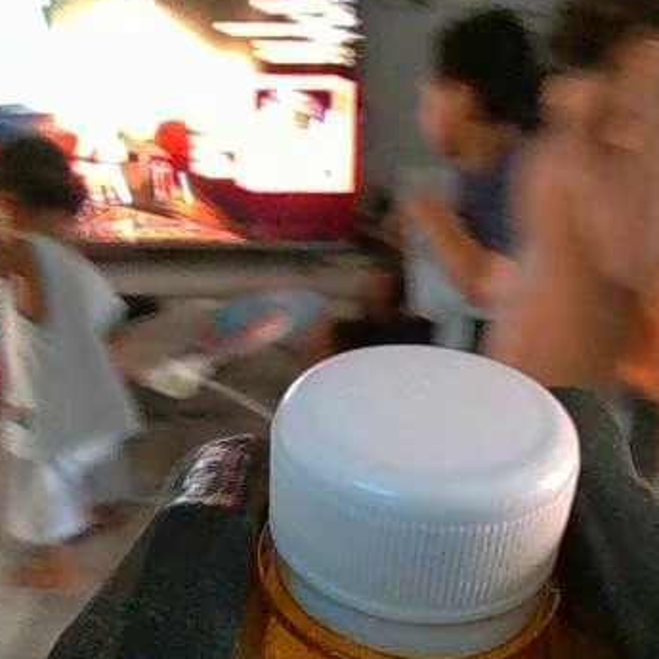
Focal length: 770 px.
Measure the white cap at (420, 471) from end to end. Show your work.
True size ≈ 3.1 cm
Edge pixels: (381, 650), (448, 349)
Size in pixels = √((448 - 381)² + (650 - 349)²) = 308 px
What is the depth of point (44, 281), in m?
1.249
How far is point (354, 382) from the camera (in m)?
0.075
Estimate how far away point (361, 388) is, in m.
0.074
